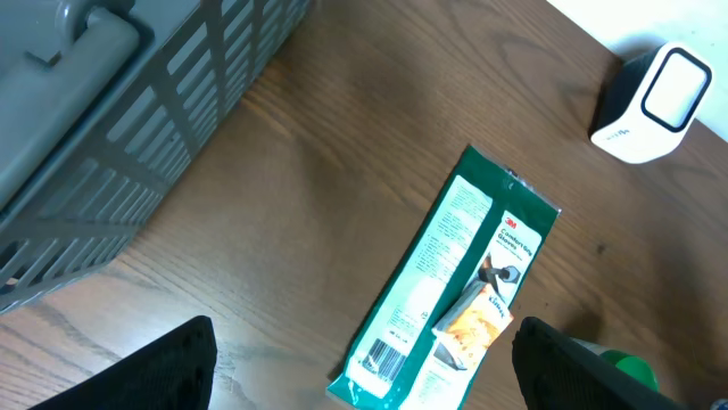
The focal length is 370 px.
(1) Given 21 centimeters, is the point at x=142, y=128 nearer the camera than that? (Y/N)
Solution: Y
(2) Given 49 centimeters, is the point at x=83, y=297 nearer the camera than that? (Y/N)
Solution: Y
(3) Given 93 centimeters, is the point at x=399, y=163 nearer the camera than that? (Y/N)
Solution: Y
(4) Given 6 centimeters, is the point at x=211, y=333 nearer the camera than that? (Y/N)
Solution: N
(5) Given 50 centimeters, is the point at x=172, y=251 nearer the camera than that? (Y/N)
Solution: Y
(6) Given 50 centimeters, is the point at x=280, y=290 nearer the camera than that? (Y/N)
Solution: Y
